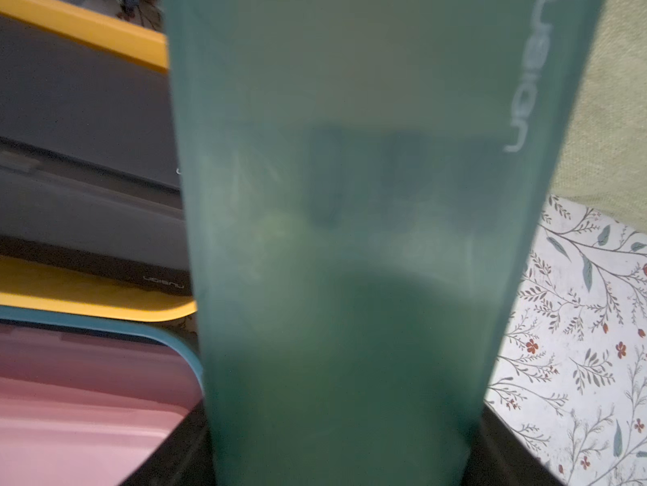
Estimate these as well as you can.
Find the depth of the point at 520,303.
28.3 cm

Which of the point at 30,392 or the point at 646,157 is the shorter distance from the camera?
the point at 30,392

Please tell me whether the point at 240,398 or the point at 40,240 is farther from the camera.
the point at 40,240

